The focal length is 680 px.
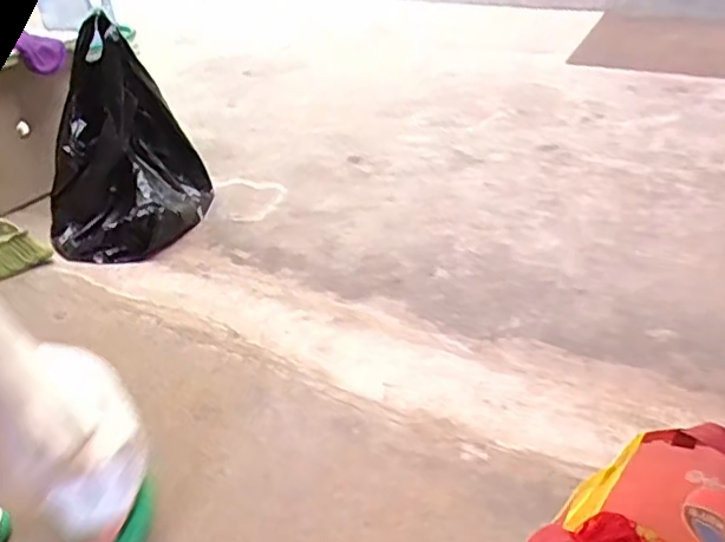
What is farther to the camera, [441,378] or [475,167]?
[475,167]

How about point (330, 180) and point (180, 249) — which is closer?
point (180, 249)

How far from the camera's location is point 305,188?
1961mm

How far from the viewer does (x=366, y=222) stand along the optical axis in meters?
1.76

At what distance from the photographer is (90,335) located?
4.605ft

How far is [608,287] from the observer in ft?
4.70

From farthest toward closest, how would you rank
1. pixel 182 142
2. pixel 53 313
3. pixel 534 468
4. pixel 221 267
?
pixel 182 142, pixel 221 267, pixel 53 313, pixel 534 468

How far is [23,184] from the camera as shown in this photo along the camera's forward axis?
193.7cm

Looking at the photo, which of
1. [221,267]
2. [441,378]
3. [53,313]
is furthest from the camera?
[221,267]

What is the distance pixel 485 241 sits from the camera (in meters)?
1.64

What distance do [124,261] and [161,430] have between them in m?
0.62

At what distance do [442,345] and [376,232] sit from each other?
46.2 cm

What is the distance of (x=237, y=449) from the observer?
3.738 ft

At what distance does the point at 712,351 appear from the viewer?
124.5cm

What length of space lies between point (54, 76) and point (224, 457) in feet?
4.34

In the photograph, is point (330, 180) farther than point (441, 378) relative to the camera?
Yes

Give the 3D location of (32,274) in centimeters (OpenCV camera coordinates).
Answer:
(-78.4, 0.8, 159.6)

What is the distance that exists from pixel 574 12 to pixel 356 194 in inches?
40.39

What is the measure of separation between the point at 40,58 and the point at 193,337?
1018mm

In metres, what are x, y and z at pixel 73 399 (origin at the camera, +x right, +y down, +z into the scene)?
(-0.310, 0.138, 0.721)

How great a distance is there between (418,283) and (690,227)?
0.62m

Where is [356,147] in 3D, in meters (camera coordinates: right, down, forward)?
(-0.020, -0.381, 2.092)

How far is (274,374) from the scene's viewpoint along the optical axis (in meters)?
1.28
